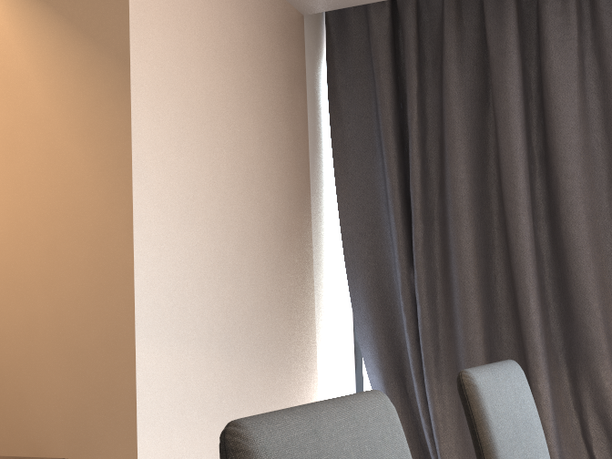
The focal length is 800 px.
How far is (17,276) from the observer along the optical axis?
2.63 m

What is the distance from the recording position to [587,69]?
3.52 meters

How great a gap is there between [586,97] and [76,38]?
2.16m

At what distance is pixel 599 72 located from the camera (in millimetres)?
3495

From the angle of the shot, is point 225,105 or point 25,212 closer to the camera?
point 25,212

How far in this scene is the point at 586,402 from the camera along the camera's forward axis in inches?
131

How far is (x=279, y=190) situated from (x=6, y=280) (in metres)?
1.16

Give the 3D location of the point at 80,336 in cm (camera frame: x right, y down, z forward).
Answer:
(-68, 33, 248)

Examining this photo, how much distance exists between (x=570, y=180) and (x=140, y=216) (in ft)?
6.27

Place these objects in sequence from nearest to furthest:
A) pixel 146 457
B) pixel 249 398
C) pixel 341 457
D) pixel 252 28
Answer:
pixel 341 457
pixel 146 457
pixel 249 398
pixel 252 28

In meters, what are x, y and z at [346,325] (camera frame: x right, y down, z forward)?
(0.20, 0.48, 3.95)

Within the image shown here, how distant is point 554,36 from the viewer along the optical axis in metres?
3.51

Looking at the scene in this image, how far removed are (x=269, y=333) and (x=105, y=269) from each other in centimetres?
90

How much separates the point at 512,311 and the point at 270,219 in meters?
1.16

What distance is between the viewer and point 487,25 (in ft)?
11.9

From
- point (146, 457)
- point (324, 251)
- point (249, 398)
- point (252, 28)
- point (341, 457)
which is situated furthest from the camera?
point (324, 251)

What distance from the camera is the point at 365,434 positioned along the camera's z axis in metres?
0.90

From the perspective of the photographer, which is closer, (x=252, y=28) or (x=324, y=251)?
(x=252, y=28)

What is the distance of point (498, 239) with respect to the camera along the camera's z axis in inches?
141

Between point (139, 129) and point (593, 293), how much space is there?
6.60 feet

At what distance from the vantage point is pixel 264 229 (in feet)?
10.5

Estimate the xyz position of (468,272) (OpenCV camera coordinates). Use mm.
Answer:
(718, 191, 3494)

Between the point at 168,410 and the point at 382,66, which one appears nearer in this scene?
the point at 168,410
